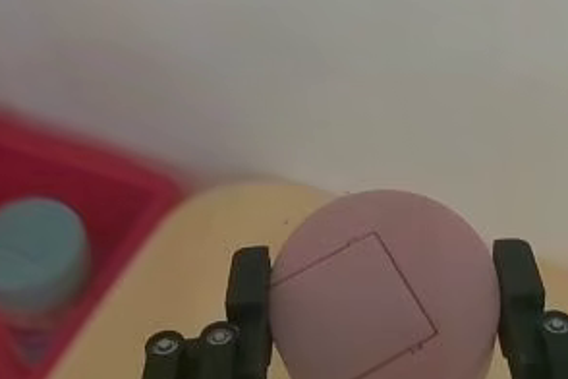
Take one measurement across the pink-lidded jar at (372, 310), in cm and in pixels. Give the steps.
Real span ≈ 4.9 cm
Opposite edges: (271, 310), (497, 310)
Span in pixels = 497 − 271 = 226 px
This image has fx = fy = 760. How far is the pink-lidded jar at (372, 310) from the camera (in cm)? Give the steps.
Distance = focal length × real span / span in pixels = 760 × 4.9 / 226 = 16.5 cm
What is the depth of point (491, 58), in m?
0.286
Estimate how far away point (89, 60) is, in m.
0.381
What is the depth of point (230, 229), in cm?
38.0
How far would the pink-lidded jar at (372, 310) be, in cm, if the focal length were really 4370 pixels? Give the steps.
Distance = focal length × real span / span in pixels = 4370 × 4.9 / 226 = 94.7 cm
